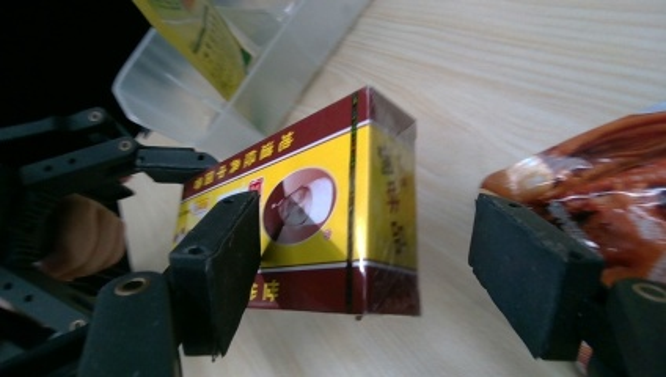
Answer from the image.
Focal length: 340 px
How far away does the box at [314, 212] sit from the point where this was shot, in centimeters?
10 cm

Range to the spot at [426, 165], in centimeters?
19 cm

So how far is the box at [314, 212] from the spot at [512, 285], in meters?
0.05 m

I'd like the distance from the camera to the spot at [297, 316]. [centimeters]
19 cm

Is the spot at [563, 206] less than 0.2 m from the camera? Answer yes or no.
yes

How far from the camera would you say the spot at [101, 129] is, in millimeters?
161 mm

